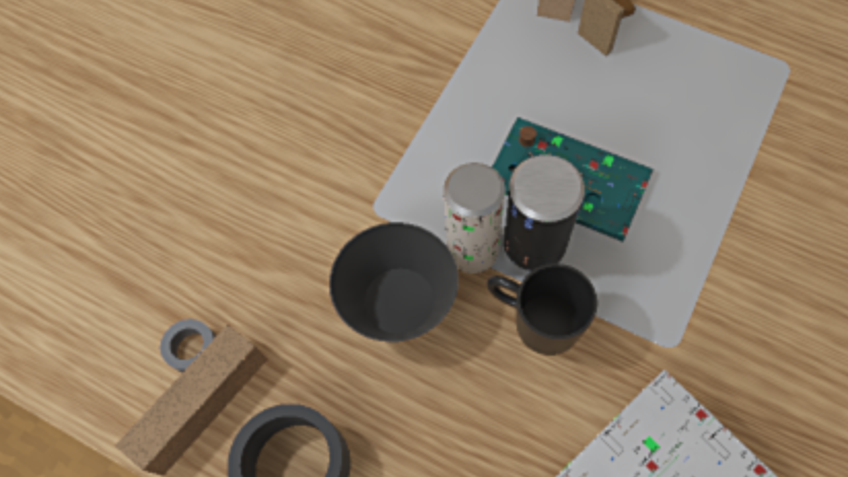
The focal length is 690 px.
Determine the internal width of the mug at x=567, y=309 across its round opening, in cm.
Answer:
6.7 centimeters
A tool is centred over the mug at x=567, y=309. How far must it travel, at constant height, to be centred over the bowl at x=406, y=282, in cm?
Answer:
15.2 centimeters
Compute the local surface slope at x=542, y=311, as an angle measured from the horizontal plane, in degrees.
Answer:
0°
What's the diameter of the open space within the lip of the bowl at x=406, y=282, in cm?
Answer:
11.7 centimeters
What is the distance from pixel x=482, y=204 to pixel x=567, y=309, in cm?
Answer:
16.4 centimeters
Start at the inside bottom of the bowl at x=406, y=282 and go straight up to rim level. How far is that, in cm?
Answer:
5.6 centimeters
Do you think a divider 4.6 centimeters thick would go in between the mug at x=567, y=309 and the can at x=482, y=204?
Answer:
no
